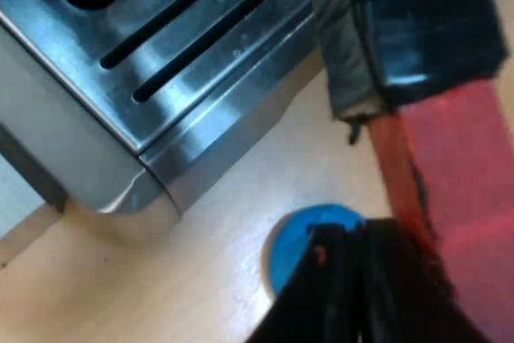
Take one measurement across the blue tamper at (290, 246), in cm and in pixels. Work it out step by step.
Actual size ≈ 4.3 cm
Edge pixels: (263, 270), (340, 205)
Size in the image = √((340 − 263)² + (270 − 205)²) = 101 px
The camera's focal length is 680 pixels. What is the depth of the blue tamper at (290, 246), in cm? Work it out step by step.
Depth = focal length × actual size / size in the image = 680 × 4.3 / 101 = 29.0 cm
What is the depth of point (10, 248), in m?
0.239
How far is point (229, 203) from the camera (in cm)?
28.9
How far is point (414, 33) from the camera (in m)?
0.105
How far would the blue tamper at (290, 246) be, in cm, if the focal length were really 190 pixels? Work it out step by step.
Depth = focal length × actual size / size in the image = 190 × 4.3 / 101 = 8.1 cm
